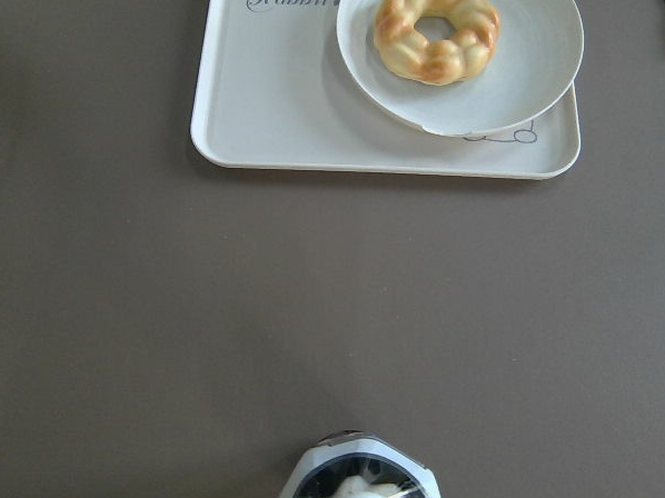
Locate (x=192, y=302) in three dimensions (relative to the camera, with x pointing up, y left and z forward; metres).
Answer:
(-0.039, 0.102, 0.376)

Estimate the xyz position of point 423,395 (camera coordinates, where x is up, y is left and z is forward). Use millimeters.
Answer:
(-100, -62, 355)

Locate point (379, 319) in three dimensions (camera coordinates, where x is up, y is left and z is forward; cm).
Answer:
(-5.1, -3.4, 37.2)

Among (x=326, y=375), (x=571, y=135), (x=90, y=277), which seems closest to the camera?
(x=326, y=375)

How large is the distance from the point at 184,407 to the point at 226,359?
0.138 ft

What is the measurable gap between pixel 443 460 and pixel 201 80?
0.343 m

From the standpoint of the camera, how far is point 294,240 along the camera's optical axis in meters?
0.391

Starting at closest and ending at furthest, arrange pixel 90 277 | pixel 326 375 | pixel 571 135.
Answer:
pixel 326 375, pixel 90 277, pixel 571 135

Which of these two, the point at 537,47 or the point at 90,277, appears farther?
the point at 537,47

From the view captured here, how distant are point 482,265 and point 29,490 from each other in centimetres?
34.7

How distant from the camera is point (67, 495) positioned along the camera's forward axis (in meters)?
0.335

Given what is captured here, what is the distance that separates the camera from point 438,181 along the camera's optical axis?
15.99 inches

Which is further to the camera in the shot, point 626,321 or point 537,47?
point 537,47

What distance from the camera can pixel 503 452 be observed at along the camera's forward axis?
0.343 meters

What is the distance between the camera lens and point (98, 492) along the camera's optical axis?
0.335 metres

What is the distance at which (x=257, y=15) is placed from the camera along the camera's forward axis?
0.458m

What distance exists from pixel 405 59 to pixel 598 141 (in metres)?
0.168

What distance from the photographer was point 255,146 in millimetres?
415

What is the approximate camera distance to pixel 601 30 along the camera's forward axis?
45.2 centimetres

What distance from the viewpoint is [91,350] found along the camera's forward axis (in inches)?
14.38

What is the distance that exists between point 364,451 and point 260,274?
0.563ft

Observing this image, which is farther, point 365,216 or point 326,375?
point 365,216

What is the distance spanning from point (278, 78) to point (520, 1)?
8.66 inches
